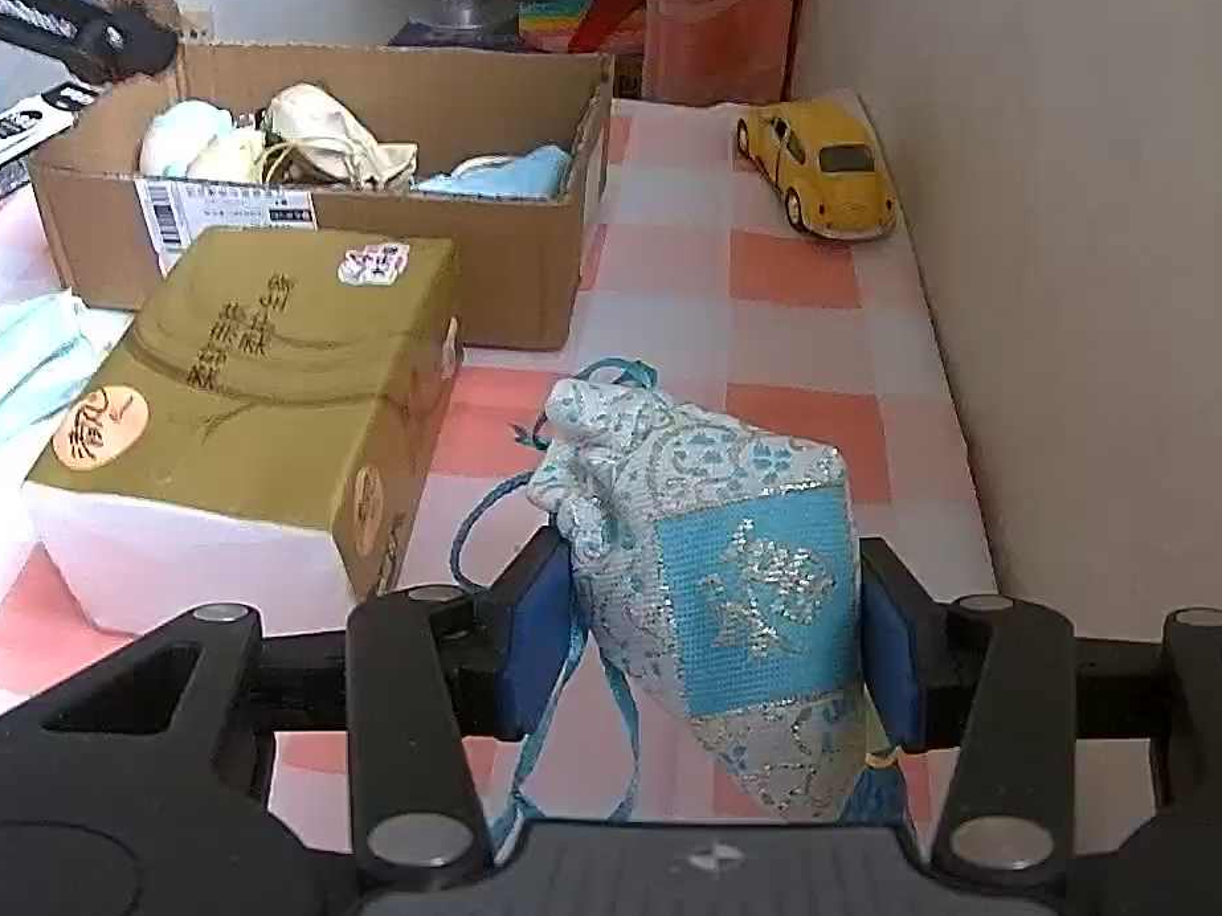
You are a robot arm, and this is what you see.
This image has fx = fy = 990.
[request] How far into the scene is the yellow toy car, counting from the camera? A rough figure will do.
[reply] Estimated at 443 mm.
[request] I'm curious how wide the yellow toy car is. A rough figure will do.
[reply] Somewhere near 51 mm.
